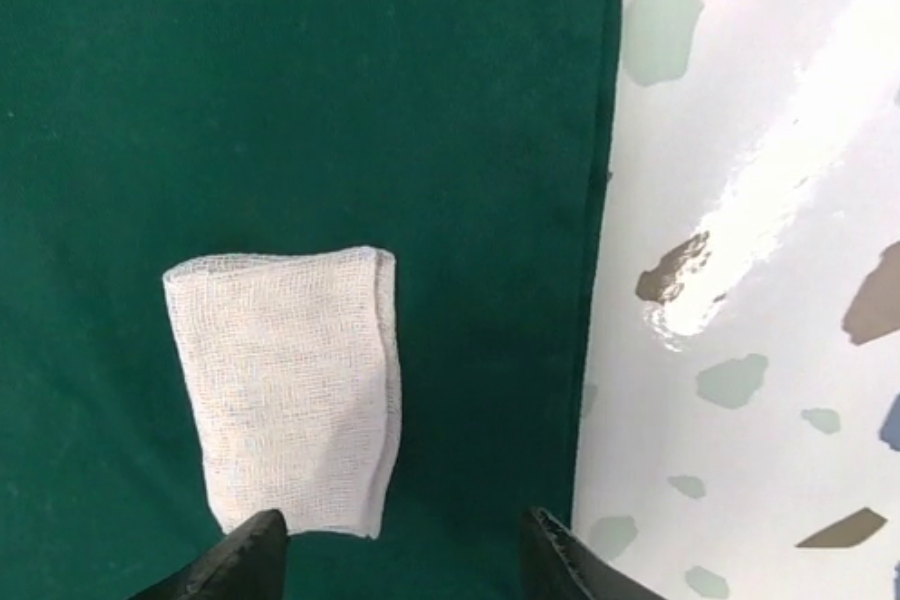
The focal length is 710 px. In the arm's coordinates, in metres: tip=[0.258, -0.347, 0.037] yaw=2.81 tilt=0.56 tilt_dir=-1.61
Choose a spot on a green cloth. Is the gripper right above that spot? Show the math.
Green cloth: at (111, 124)
Going straight down, the gripper lands at: (419, 486)
Error right in the image ≈ -0.065 m
Error up in the image ≈ 0.078 m
Image right, in the arm's axes = (cos(yaw), sin(yaw)) = (cos(2.81), sin(2.81)) = (-0.946, 0.326)
Image up, in the arm's axes = (-sin(yaw), cos(yaw)) = (-0.326, -0.946)
Move = error right × image right + error up × image up = -0.065 × (-0.946, 0.326) + 0.078 × (-0.326, -0.946) = (0.036, -0.095) m
Goal = tip + move = (0.258, -0.347) + (0.036, -0.095) = (0.294, -0.442) m
Length of the move = √(0.036² + (-0.095)²) = 0.102 m
Lined up (within 0.02 m)? 0.102 ≥ 0.02, so no
